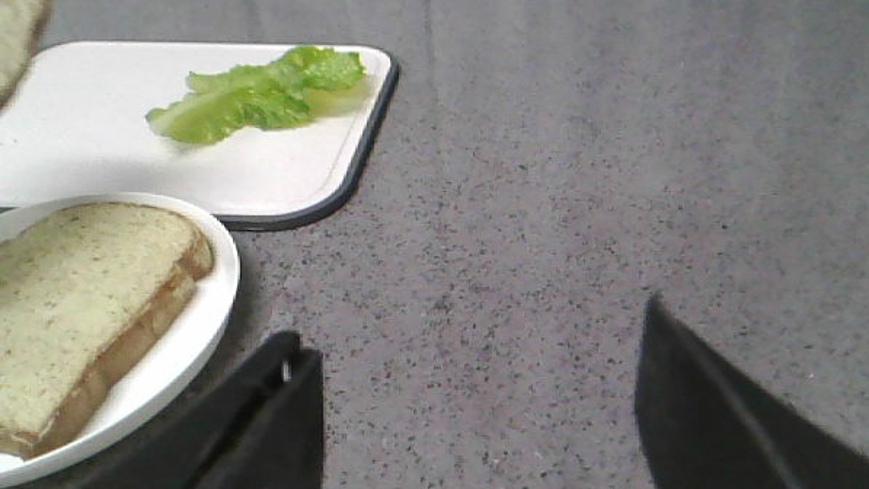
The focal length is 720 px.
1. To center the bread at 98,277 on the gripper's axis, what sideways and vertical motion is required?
left by 17.3 cm and down by 8.9 cm
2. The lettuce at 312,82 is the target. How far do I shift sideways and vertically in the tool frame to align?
left by 11.2 cm and down by 4.2 cm
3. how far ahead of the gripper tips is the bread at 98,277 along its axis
19.9 cm
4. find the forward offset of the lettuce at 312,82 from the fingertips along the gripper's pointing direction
40.5 cm
